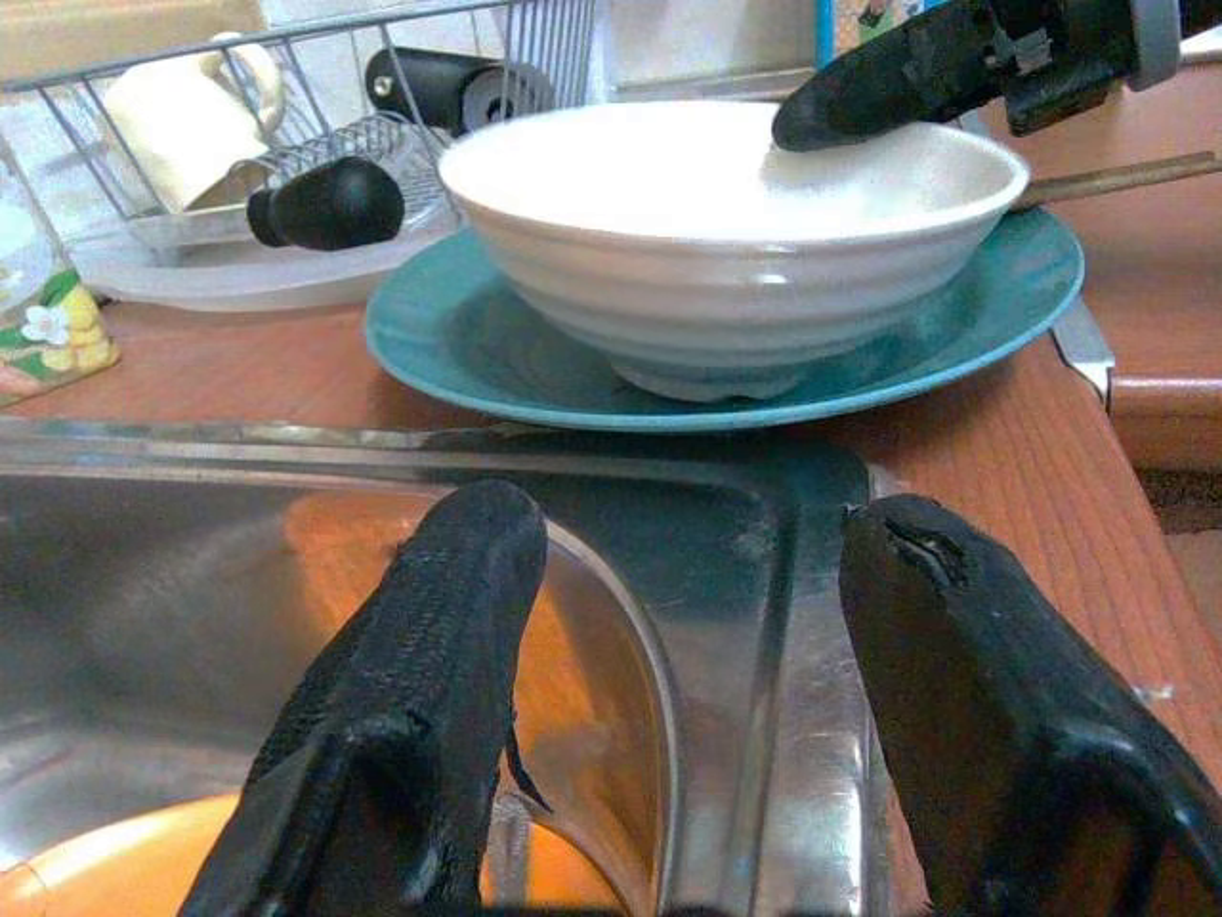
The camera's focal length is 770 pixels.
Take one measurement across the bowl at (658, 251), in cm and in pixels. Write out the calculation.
Actual size ≈ 12.2 cm
Opposite edges: (489, 251), (972, 251)
Size in the image = 972 − 489 = 483 px
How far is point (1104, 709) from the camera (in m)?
0.061
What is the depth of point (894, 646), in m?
0.085
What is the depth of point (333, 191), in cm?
37.1
